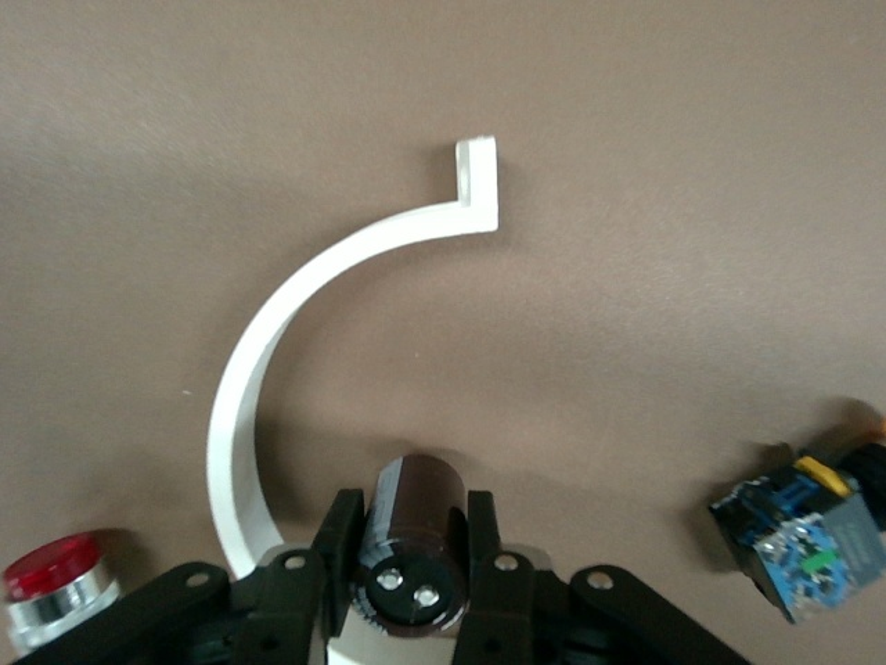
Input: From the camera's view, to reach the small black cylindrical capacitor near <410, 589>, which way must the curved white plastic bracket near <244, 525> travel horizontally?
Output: right
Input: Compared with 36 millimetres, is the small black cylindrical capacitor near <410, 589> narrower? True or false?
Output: True
